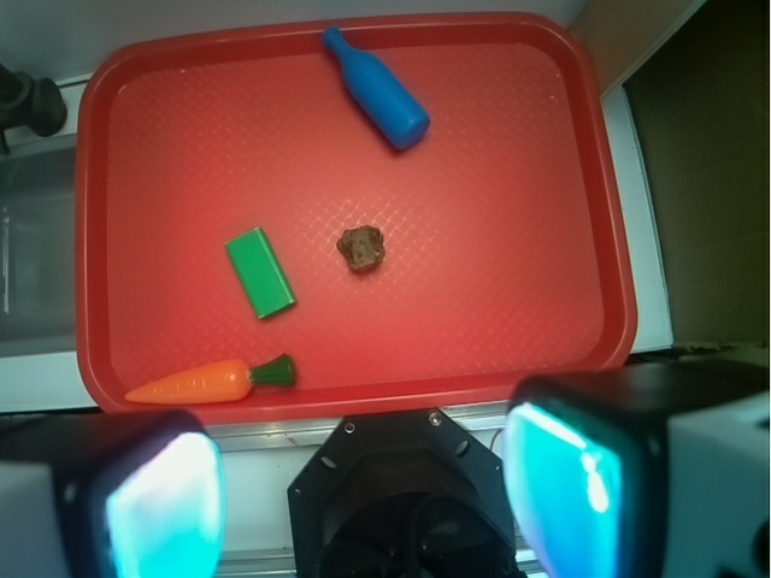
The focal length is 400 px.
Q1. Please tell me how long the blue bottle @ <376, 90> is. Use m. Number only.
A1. 0.118

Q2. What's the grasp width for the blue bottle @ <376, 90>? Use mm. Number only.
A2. 35

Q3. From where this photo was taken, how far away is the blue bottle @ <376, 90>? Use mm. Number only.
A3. 303

